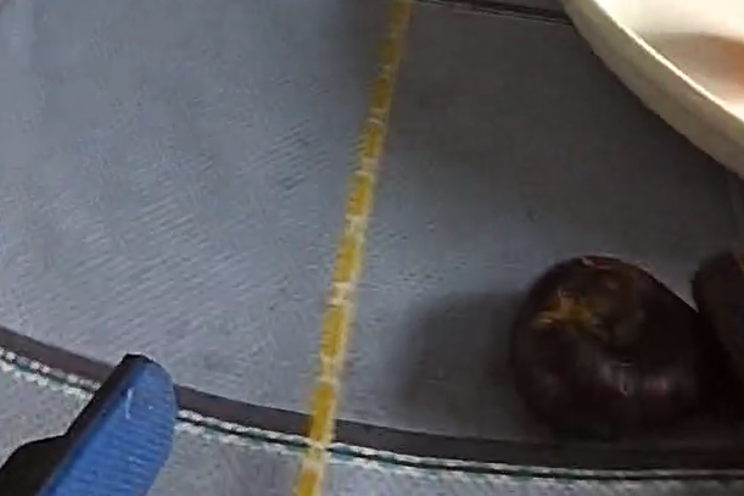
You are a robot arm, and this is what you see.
object width the dark wrinkled fruit at pixel column 603, row 341 (centimeters): 4.1
camera-to-dark wrinkled fruit at pixel column 603, row 341 distance (centimeters): 15.2
